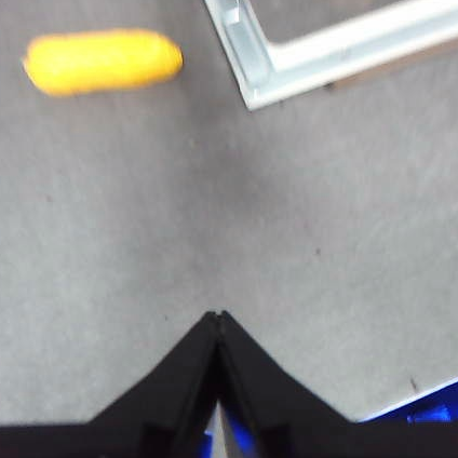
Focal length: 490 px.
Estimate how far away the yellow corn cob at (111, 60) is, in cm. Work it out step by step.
Real span ≈ 13.6 cm
Endpoints: (24, 68), (180, 54)
Span in pixels = sqrt((180 - 24)^2 + (68 - 54)^2) = 157 px
Depth = focal length * real span / span in pixels = 490 * 13.6 / 157 = 42.4 cm
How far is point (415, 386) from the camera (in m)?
0.358
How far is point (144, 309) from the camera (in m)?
0.394
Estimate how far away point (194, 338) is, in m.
0.112
